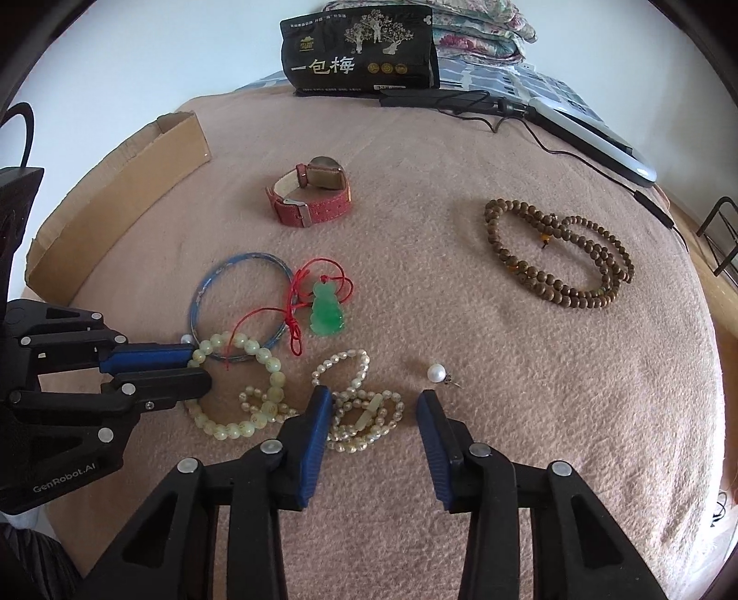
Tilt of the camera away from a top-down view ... 33 deg
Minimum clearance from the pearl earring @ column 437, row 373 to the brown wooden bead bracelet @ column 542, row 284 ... 71mm
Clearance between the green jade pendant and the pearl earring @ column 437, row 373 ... 46mm
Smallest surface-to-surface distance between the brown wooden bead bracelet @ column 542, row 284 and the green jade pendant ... 92mm
